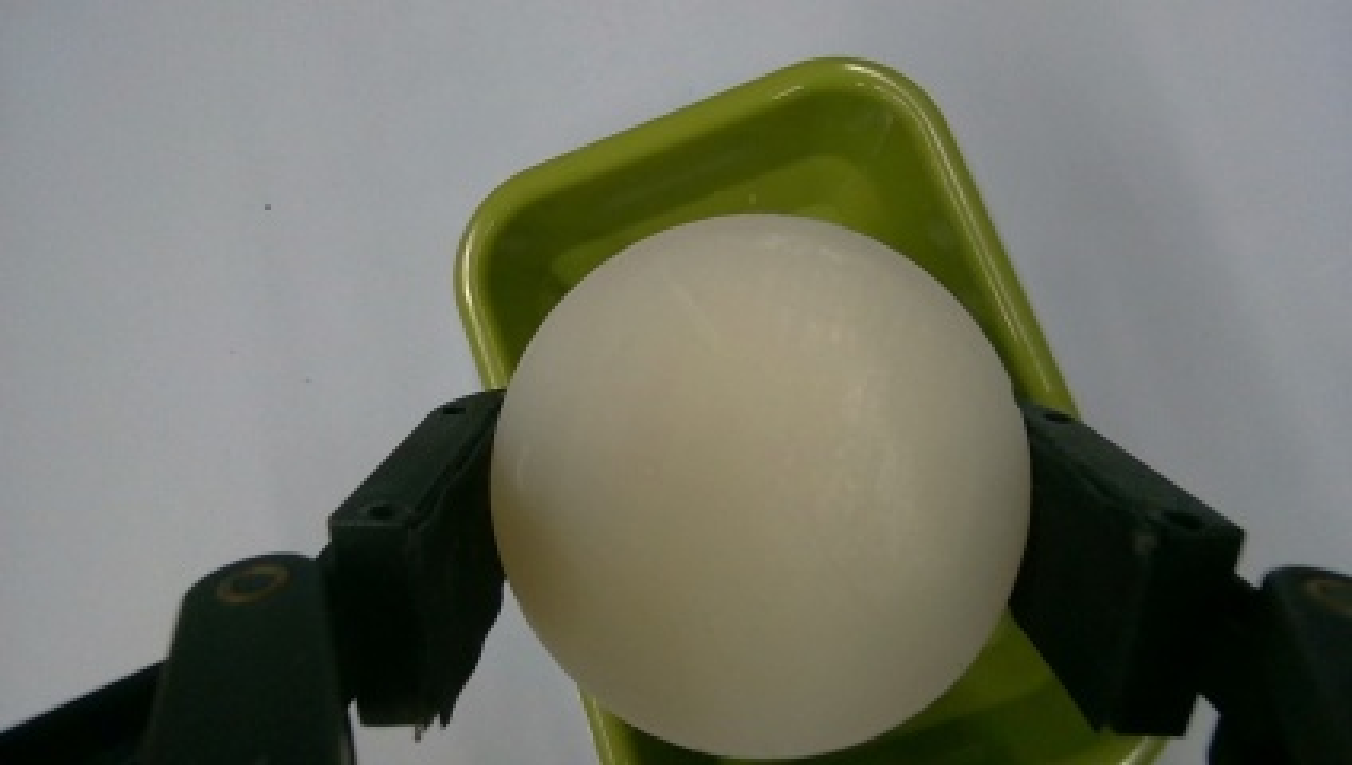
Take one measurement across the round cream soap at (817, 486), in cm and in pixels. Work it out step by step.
Physical size: about 5.8 cm
Edges: (492, 486), (1028, 486)
Size in pixels = 1028 - 492 = 536 px
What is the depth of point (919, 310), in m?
0.071
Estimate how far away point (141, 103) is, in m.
0.179
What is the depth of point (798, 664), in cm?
6.5
